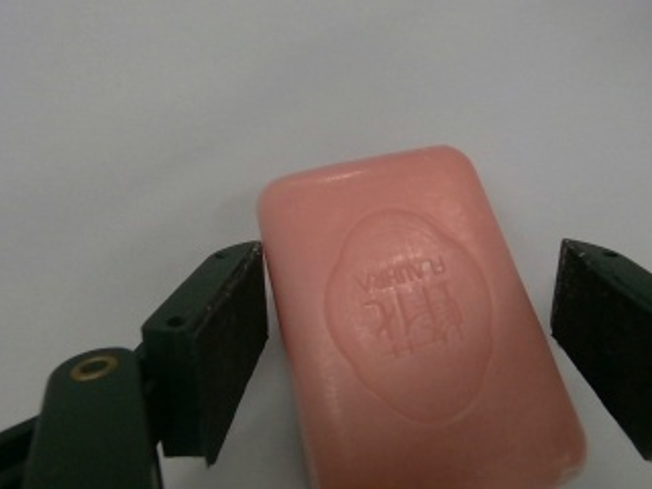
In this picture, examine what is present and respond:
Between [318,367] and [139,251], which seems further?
[139,251]

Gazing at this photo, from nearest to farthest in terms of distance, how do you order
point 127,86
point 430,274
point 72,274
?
point 430,274 < point 72,274 < point 127,86

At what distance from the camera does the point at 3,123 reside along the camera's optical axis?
145 mm

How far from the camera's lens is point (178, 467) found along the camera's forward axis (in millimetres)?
92

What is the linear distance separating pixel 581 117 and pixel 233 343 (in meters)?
0.128

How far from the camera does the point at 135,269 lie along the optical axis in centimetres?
12.5

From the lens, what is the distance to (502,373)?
0.083m

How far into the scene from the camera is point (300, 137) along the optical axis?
138 millimetres

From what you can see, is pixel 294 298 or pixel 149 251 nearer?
pixel 294 298

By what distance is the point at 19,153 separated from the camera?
140 millimetres

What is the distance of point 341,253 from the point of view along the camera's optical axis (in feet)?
0.308

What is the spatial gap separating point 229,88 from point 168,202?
4.3cm

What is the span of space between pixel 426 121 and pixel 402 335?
7.9cm

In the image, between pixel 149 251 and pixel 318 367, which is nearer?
pixel 318 367

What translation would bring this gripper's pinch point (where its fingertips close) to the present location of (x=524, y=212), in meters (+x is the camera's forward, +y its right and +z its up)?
(0.012, 0.038, 0.017)

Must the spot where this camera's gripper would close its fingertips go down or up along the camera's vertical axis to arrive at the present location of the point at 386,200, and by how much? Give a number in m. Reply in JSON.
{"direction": "up", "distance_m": 0.017}

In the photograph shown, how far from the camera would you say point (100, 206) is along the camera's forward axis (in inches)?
5.21

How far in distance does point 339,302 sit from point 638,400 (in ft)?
0.179

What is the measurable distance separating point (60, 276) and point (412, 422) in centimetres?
10.1

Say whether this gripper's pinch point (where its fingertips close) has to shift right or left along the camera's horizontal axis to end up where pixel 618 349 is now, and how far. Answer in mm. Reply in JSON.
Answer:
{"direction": "right", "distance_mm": 30}

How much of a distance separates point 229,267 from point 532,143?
0.102 m

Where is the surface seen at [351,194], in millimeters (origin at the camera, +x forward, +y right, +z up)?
(100, 6, 11)

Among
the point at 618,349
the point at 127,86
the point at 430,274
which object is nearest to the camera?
the point at 618,349

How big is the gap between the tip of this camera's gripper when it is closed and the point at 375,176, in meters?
0.027

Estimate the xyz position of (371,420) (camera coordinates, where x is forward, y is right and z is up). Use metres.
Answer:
(0.082, 0.009, -0.033)

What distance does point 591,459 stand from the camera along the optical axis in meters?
0.100

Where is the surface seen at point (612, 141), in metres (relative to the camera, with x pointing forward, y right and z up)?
(0.132, 0.091, 0.033)
